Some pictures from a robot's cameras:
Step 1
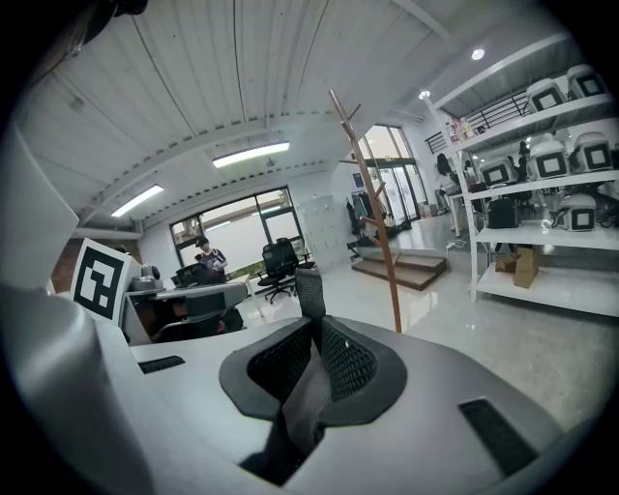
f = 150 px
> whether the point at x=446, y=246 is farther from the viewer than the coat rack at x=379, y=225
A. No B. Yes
B
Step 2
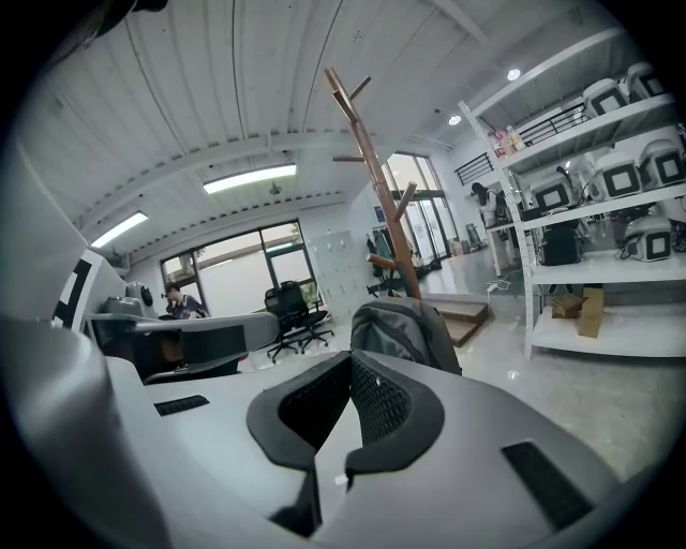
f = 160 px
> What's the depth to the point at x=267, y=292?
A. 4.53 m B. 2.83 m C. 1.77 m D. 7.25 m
B
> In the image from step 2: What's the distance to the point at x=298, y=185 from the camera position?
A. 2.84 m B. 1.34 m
A
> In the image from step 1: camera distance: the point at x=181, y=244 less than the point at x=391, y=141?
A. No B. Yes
B
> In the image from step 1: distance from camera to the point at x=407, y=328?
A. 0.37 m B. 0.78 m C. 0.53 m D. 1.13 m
D
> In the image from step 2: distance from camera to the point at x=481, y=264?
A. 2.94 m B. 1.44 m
A
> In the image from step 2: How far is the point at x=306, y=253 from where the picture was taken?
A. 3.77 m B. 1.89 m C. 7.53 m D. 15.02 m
A
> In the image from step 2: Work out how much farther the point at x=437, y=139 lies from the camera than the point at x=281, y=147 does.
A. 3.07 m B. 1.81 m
A
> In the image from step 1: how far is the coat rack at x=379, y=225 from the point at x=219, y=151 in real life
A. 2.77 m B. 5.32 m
A
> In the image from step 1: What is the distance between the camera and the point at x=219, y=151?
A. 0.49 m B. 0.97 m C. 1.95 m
C
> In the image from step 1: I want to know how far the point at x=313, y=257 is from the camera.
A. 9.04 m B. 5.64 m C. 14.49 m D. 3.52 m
D
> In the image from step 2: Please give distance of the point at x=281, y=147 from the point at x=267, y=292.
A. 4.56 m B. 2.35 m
B
